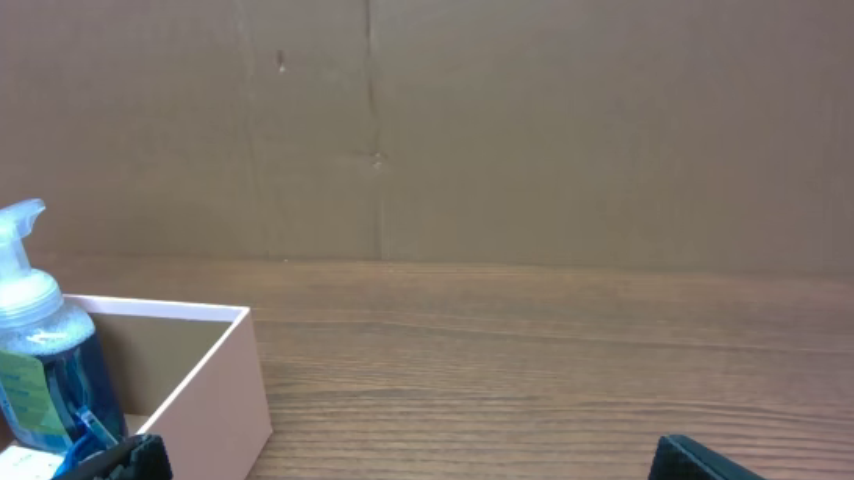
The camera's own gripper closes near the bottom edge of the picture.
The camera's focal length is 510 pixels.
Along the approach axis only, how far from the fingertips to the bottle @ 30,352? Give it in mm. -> 181
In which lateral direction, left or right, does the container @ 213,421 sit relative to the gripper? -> left
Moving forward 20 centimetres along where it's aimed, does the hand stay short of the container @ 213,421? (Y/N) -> N.
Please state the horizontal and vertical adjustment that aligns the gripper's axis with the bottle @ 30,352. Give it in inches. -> 8.8 left, 3.7 down
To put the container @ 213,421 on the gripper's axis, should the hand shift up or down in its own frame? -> down
